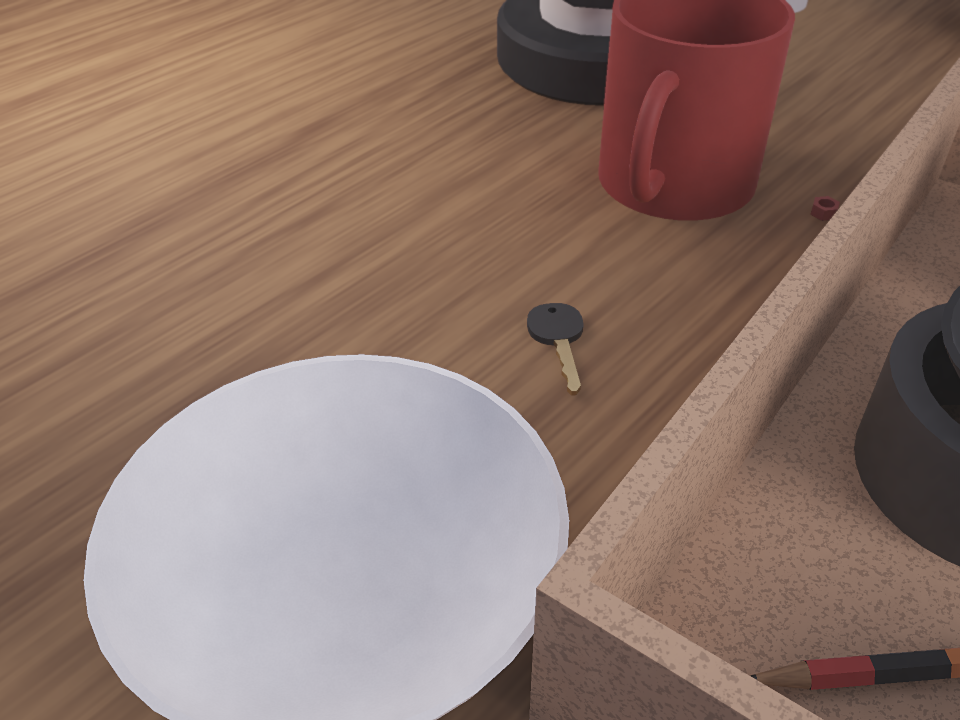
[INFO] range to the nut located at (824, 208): 48 cm
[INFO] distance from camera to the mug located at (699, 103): 44 cm
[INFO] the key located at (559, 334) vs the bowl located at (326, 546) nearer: the bowl
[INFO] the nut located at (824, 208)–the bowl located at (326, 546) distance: 32 cm
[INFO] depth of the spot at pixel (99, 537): 29 cm
